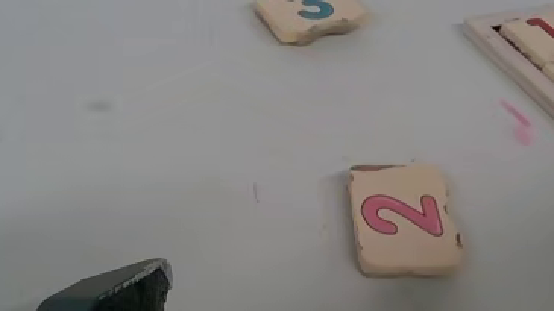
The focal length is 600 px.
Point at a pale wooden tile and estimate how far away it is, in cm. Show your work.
Position in the image: (406, 234)
Endpoints: (353, 222), (452, 219)
Apparent size = sqrt((452 - 353)^2 + (222 - 219)^2) = 99 px
True size ≈ 2.7 cm
Distance = focal length * true size / apparent size = 600 * 2.7 / 99 = 16.4 cm
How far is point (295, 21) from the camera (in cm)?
21.0
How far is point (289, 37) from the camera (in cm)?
20.7
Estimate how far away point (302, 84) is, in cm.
19.5
